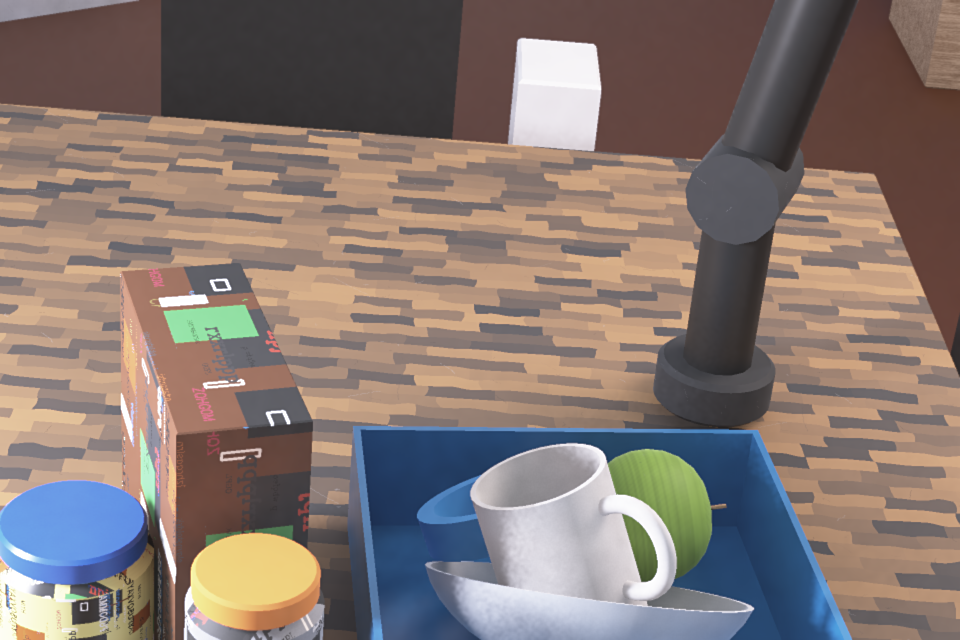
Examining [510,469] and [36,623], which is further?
[510,469]

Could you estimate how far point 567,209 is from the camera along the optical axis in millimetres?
1673

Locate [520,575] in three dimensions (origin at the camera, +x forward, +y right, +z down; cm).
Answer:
(102.5, 2.2, 13.8)

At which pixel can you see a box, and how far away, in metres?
(207,422), 0.931 metres

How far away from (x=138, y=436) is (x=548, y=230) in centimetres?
65.0

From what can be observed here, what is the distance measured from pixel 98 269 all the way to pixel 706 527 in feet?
1.959

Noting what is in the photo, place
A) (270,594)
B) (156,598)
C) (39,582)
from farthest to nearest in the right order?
(156,598) > (39,582) > (270,594)

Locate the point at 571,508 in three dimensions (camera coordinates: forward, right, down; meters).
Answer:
(1.008, 0.049, 0.100)

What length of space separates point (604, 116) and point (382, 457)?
2.665m

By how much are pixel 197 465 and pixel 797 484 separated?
519mm

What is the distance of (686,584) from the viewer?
3.901 ft

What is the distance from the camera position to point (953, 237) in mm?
3421

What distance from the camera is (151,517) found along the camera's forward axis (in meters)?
1.025

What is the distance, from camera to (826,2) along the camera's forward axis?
1218 mm

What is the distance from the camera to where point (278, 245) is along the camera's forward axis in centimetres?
156.5

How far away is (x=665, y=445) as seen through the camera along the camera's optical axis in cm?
121.3

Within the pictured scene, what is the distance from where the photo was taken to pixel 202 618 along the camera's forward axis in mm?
905

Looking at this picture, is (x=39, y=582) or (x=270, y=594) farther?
(x=39, y=582)
